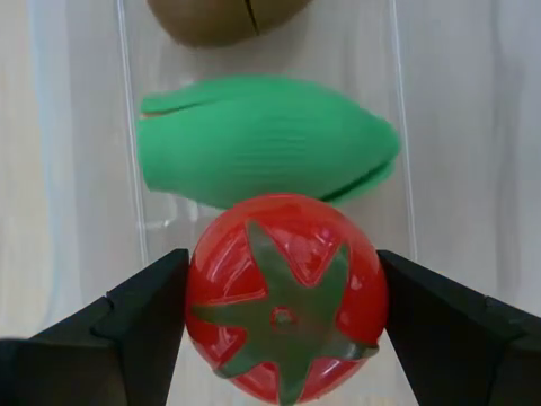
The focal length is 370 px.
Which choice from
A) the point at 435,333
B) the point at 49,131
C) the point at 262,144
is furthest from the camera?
the point at 49,131

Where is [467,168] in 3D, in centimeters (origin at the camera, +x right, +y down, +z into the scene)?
(8.5, -1.5, 16.2)

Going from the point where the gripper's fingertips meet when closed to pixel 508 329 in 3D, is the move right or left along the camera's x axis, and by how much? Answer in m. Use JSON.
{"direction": "right", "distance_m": 0.035}

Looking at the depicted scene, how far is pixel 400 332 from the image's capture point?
0.093 m

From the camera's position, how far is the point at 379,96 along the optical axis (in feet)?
0.526

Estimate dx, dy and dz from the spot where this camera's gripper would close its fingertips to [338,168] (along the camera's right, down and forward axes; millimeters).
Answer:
(18, -32, 14)

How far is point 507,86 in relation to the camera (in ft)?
0.530

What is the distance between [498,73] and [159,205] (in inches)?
6.22

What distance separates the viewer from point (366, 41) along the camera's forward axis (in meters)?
0.160

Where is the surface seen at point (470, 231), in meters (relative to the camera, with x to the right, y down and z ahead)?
(0.087, 0.013, 0.162)

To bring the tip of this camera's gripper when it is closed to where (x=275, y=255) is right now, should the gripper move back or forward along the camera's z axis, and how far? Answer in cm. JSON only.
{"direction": "back", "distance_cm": 1.9}

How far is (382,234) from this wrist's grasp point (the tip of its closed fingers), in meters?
0.068

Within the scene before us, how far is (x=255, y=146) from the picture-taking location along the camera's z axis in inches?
4.67

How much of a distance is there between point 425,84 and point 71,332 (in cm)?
16.1

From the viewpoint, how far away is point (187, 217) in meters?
0.159

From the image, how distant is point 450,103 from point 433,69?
0.054ft

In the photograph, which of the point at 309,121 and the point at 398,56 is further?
the point at 398,56

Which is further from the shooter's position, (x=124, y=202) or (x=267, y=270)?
(x=124, y=202)

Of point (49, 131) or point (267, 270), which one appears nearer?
point (267, 270)

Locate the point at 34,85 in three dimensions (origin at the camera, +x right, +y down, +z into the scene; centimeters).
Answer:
(-10.4, -5.2, 15.6)

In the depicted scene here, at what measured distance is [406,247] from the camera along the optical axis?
162 mm

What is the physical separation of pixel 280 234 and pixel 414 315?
0.121 feet

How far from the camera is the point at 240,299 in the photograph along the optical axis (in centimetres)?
9.1

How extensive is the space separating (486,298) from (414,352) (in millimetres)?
21

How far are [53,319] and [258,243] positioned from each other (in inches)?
4.83

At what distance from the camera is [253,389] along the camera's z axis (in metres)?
0.097

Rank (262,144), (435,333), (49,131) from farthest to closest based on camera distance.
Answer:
(49,131)
(262,144)
(435,333)
